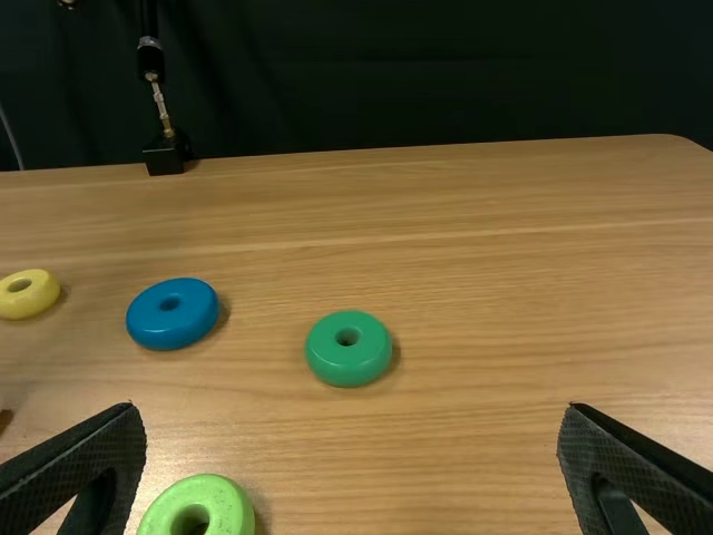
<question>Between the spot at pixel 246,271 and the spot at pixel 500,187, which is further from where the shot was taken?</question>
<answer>The spot at pixel 500,187</answer>
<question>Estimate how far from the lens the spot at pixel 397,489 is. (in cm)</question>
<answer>22.3 centimetres</answer>
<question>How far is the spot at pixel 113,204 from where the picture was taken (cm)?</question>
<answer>50.7 centimetres</answer>
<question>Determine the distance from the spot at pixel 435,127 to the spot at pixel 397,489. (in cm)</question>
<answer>58.8 centimetres</answer>
